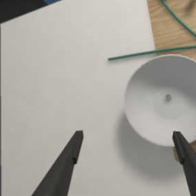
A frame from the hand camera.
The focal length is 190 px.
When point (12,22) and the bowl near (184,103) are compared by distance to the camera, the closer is the bowl near (184,103).
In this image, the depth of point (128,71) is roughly 48.2 centimeters.
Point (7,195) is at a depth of 56.4 centimeters.
